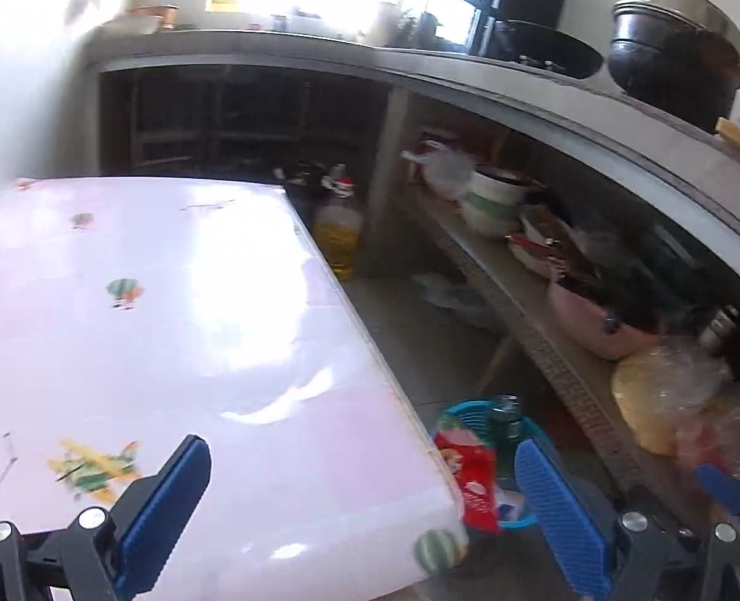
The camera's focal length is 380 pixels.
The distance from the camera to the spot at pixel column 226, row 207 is 19.5 inches.
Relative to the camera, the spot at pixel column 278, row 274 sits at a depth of 15.1 inches.
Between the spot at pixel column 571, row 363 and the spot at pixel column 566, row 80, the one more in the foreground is the spot at pixel column 566, row 80.
